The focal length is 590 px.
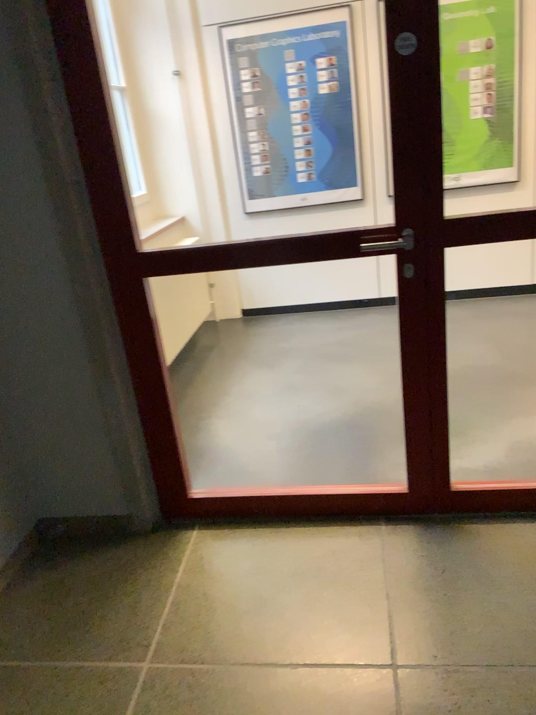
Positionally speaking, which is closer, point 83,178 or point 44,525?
point 83,178

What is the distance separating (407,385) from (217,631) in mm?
1000

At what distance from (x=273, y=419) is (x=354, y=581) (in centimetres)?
128

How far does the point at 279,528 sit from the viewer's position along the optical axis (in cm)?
228

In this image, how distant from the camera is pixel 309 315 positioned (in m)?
4.68

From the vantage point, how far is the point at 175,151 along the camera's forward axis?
4496 millimetres

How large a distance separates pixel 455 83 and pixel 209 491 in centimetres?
326

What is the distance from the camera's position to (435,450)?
2.15 m

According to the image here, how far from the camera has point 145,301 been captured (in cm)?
212

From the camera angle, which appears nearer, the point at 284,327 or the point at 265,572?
the point at 265,572

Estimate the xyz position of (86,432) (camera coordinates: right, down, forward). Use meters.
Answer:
(-0.68, 0.32, 2.26)

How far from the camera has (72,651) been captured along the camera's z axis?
184 centimetres

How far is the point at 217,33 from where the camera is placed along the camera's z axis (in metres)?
4.15

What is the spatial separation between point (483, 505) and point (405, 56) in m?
1.56

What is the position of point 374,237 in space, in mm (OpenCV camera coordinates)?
(340, -356, 1885)

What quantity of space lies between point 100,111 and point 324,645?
1.76 meters

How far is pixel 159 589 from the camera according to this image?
2.04 meters

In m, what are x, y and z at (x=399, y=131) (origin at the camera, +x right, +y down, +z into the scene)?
(0.40, -0.66, 1.80)

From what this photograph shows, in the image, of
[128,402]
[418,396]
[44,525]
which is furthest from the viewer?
[44,525]

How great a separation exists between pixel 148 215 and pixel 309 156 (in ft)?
4.38

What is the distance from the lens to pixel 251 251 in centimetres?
192

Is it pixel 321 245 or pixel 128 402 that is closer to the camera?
pixel 321 245

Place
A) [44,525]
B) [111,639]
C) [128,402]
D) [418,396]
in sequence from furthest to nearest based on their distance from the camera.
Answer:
[44,525], [128,402], [418,396], [111,639]
